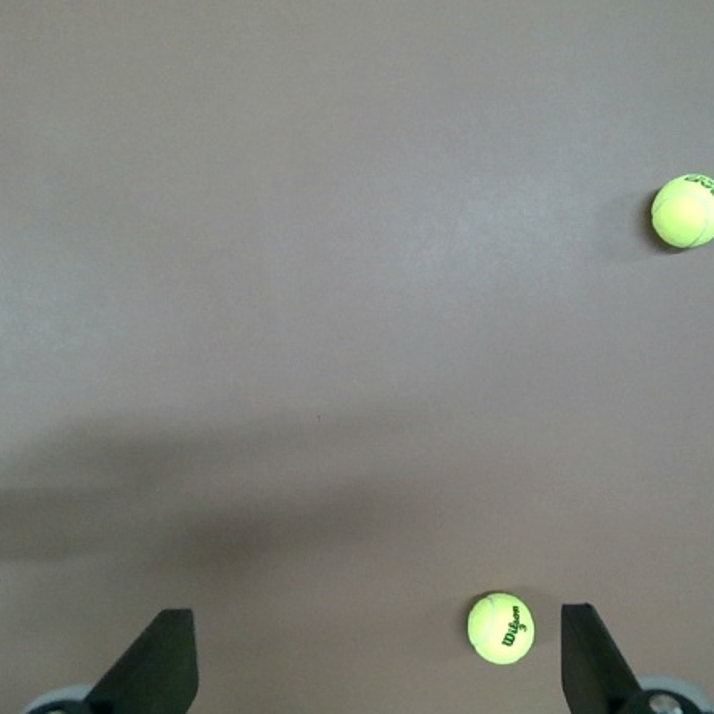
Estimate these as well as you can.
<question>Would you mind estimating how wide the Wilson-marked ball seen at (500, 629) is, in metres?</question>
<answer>0.069</answer>
